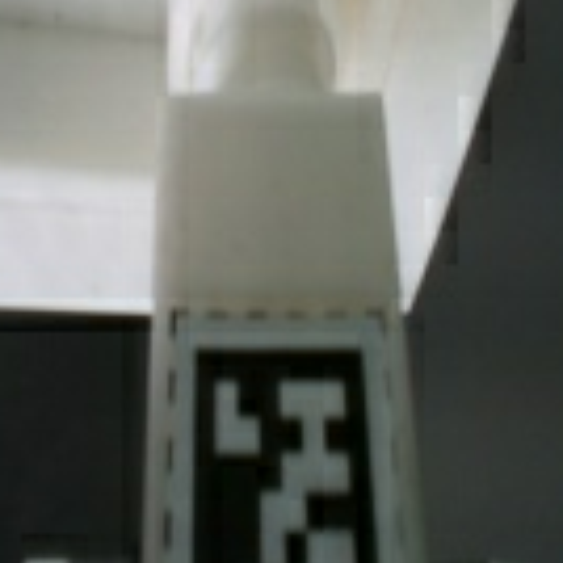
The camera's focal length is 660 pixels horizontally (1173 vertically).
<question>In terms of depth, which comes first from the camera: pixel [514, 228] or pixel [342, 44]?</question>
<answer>Of the two, pixel [514, 228] and pixel [342, 44], the one nearest the camera is pixel [342, 44].</answer>
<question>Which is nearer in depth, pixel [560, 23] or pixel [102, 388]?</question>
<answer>Of pixel [560, 23] and pixel [102, 388], the lower depth value goes to pixel [560, 23].</answer>
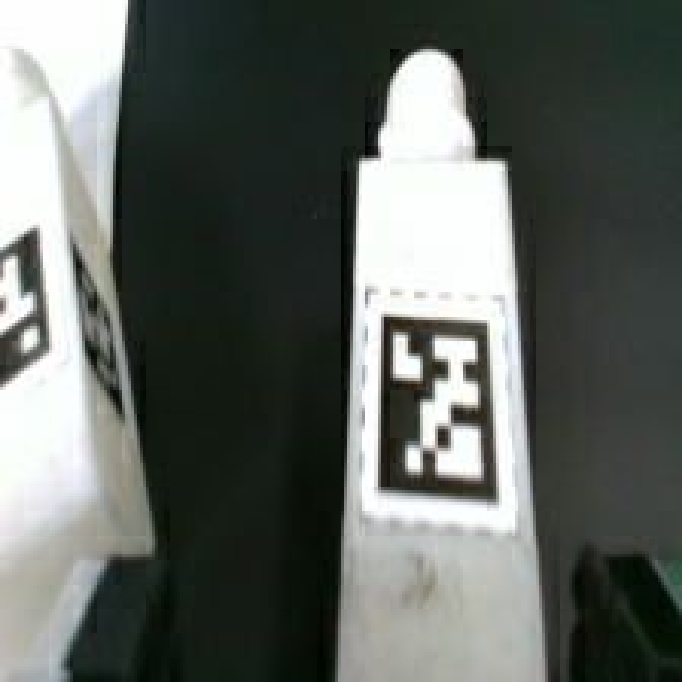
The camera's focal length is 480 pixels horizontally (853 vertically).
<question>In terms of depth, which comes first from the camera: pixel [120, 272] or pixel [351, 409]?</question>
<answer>Of the two, pixel [120, 272] and pixel [351, 409], the one nearest the camera is pixel [351, 409].</answer>
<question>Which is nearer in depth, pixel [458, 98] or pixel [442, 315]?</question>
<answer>Of pixel [458, 98] and pixel [442, 315], the lower depth value goes to pixel [442, 315].</answer>
